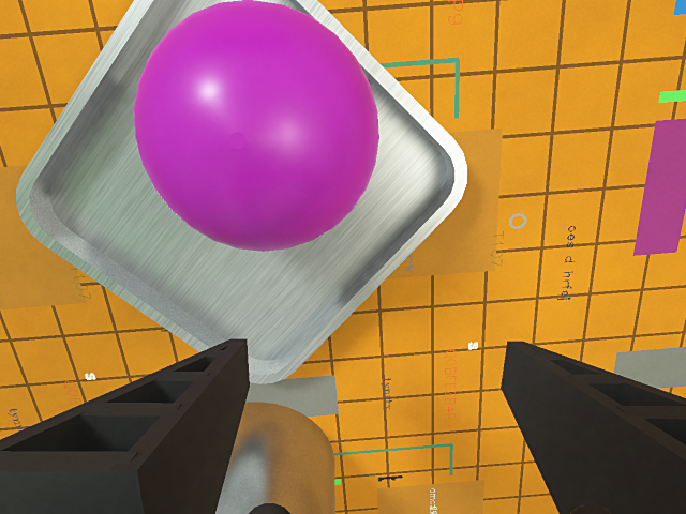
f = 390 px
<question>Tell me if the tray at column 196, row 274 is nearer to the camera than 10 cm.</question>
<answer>No</answer>
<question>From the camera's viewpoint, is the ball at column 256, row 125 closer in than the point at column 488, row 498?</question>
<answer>Yes</answer>
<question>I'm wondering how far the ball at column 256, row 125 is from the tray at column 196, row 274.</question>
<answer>9.7 cm</answer>
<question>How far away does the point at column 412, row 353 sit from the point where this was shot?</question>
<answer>18.1 cm</answer>
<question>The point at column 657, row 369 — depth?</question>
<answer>18.8 cm</answer>
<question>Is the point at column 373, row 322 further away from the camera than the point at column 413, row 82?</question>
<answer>Yes</answer>
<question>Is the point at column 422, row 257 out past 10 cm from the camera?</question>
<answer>Yes</answer>
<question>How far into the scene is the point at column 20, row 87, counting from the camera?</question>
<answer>14.2 cm</answer>
